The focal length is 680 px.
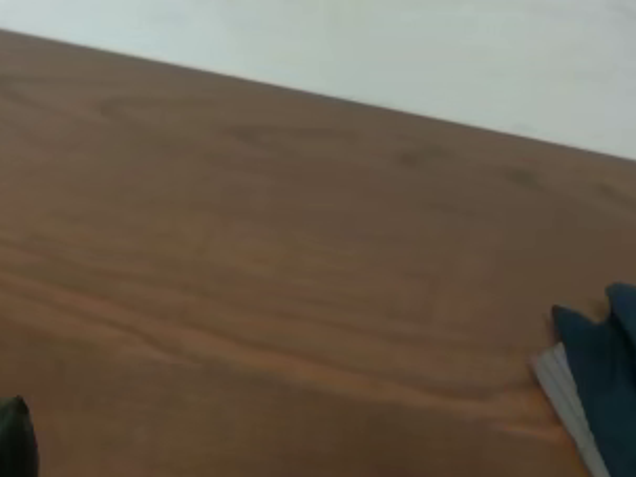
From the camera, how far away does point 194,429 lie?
0.298 meters

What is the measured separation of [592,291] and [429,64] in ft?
0.824

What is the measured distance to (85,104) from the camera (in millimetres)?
527

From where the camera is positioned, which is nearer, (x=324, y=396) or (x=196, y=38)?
(x=324, y=396)

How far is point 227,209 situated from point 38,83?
22.2cm

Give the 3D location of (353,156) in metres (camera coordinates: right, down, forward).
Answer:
(0.028, -0.063, 0.521)

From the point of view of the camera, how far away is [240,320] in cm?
35.7

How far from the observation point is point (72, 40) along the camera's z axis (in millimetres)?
622

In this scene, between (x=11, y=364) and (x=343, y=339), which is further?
(x=343, y=339)

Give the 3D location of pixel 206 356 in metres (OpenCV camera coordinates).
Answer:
(-0.052, 0.056, 0.334)

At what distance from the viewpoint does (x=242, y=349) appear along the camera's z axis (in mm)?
339

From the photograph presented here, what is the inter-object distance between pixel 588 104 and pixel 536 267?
213mm

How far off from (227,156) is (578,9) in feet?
0.995

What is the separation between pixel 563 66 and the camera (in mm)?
553

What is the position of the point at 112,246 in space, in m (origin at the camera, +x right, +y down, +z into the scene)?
(-0.115, 0.004, 0.392)

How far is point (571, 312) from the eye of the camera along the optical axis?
36.8 cm

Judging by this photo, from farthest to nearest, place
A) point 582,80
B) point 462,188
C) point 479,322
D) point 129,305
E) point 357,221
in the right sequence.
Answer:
point 582,80 > point 462,188 > point 357,221 > point 479,322 > point 129,305

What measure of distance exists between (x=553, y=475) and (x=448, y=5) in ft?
1.256

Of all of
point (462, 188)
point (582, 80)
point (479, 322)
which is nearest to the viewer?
point (479, 322)

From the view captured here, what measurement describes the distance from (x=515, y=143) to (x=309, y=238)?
0.252 m

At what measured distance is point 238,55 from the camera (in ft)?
1.971

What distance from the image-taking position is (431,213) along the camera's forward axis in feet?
1.531

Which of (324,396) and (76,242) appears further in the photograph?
(76,242)
